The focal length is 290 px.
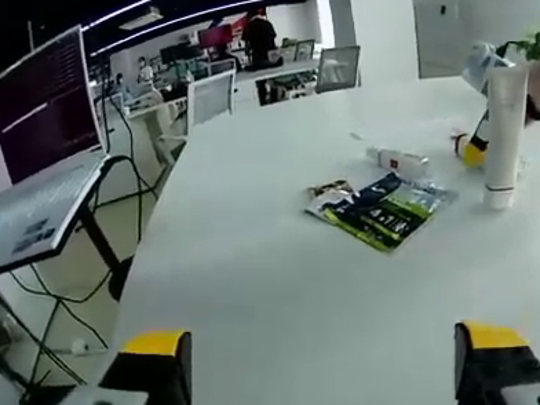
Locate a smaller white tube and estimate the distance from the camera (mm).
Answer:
(397, 159), 430 mm

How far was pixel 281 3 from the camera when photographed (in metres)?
4.621

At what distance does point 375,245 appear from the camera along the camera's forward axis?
0.311 m

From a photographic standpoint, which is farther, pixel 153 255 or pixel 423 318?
pixel 153 255

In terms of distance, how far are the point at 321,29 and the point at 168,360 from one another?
5648 mm

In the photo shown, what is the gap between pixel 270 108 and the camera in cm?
105.7

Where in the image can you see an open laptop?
[39, 132]

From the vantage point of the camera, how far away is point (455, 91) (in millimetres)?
825

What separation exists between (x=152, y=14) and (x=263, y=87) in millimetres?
3473

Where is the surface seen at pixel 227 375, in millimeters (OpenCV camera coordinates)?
(-44, 151, 223)

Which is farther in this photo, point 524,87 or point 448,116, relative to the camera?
point 448,116

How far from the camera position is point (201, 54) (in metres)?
4.442

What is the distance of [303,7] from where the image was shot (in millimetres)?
4681

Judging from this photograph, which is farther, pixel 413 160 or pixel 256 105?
pixel 256 105

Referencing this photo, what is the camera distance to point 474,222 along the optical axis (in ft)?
0.956

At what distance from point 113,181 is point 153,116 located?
723 mm

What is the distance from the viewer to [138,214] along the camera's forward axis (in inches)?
88.47

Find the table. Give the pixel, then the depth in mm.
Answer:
(294, 320), 259 mm

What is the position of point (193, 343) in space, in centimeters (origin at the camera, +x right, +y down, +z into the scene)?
(-8.2, 14.0, 26.2)

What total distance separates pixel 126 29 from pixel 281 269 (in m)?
6.037
